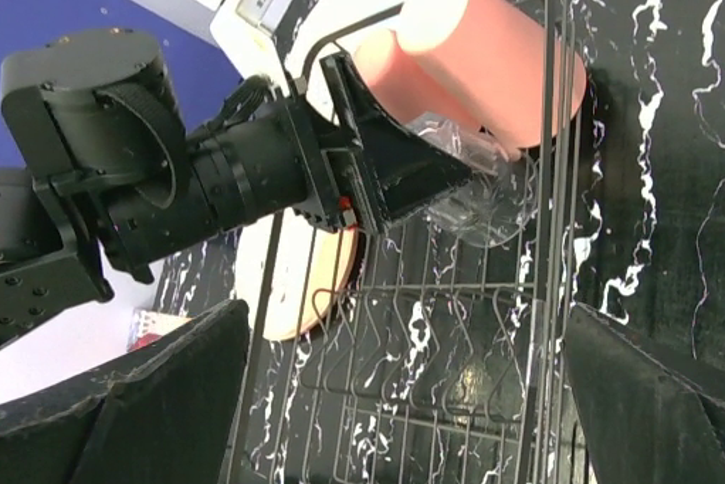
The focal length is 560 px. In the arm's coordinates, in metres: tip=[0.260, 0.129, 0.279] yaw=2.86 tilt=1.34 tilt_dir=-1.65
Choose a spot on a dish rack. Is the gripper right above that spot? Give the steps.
Dish rack: at (406, 420)
Spot straight below the gripper: (693, 395)
Error right in the image ≈ -0.215 m
Error up in the image ≈ -0.003 m
Image right, in the arm's axes = (cos(yaw), sin(yaw)) = (cos(2.86), sin(2.86)) = (-0.961, 0.278)
Image up, in the arm's axes = (-sin(yaw), cos(yaw)) = (-0.278, -0.961)
Move = error right * image right + error up * image up = -0.215 * (-0.961, 0.278) + (-0.003) * (-0.278, -0.961) = (0.207, -0.057) m
Goal = tip + move = (0.260, 0.129) + (0.207, -0.057) = (0.467, 0.072) m
Distance to move = sqrt(0.207^2 + (-0.057)^2) = 0.215 m
Lined up (within 0.02 m)? 0.215 >= 0.02, so no
